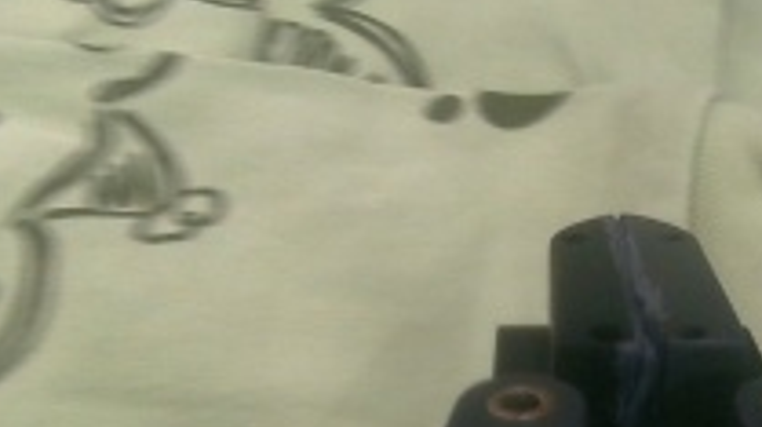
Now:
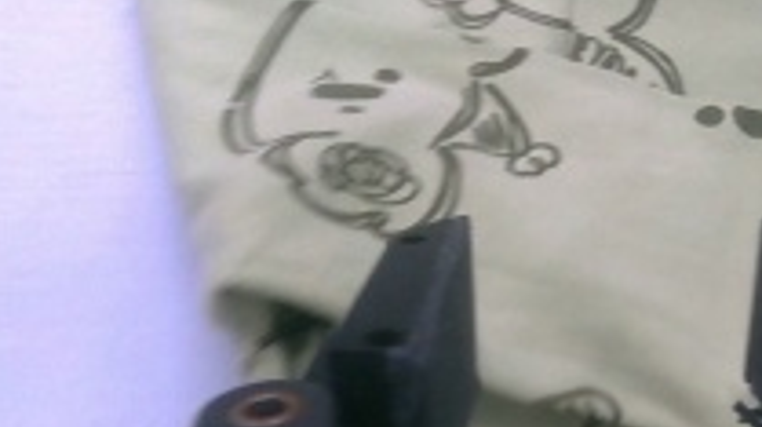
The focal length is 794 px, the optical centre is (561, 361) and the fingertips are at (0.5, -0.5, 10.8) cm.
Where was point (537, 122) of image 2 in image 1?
[196, 157]
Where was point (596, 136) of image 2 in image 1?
[278, 165]
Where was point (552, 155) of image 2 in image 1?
[211, 203]
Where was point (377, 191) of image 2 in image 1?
out of view
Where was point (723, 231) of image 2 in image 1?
[462, 268]
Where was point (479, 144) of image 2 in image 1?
[95, 204]
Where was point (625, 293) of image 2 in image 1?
[306, 393]
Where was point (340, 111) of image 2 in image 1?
out of view
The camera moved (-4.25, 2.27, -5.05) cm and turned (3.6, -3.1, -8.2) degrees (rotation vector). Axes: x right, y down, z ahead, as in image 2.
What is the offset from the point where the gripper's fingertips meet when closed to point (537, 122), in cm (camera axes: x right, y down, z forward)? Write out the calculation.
Same point in image 1: (196, 157)
Lens distortion: small
Without the rotation = (196, 157) rotated by (-3.6, 3.1, 8.2) degrees = (280, 168)
Parallax in x = 280 − 537 = -257 px
Pixels from centre = 280 − 561 = -281 px
Depth = (focal length × move right − pixels from centre × move ahead) ÷ parallax = (794 × (-4.25) − (-281) × (-5.05)) ÷ (-257) = (-3374.5 − 1419.05) ÷ (-257) = -4793.55 ÷ (-257) = 18.7 cm
Right of the camera = (x − centre x) × depth ÷ focal length = (537 − 561) × 18.7 ÷ 794 = -0.6 cm
Down from the camera = (y − centre y) × depth ÷ focal length = (122 − 361) × 18.7 ÷ 794 = -5.6 cm
From the fingertips = (right, down, depth) − fingertips = (-0.6, -5.6, 18.7) − (0.5, -0.5, 10.8) = (-1.1, -5.1, 7.9) cm
If I closed now, would that point be between the fingertips? no
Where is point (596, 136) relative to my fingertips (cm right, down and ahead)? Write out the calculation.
Same point in image 1: (278, 165)
Lens distortion: small
Without the rotation = (278, 165) rotated by (-3.6, 3.1, 8.2) degrees = (355, 186)
Parallax in x = 355 − 596 = -241 px
Pixels from centre = 355 − 561 = -206 px
Depth = (focal length × move right − pixels from centre × move ahead) ÷ parallax = (794 × (-4.25) − (-206) × (-5.05)) ÷ (-241) = (-3374.5 − 1040.3) ÷ (-241) = -4414.8 ÷ (-241) = 18.3 cm
Right of the camera = (x − centre x) × depth ÷ focal length = (596 − 561) × 18.3 ÷ 794 = 0.8 cm
Down from the camera = (y − centre y) × depth ÷ focal length = (136 − 361) × 18.3 ÷ 794 = -5.2 cm
From the fingertips = (right, down, depth) − fingertips = (0.8, -5.2, 18.3) − (0.5, -0.5, 10.8) = (0.3, -4.7, 7.5) cm
If I closed now, would that point be between the fingertips? no
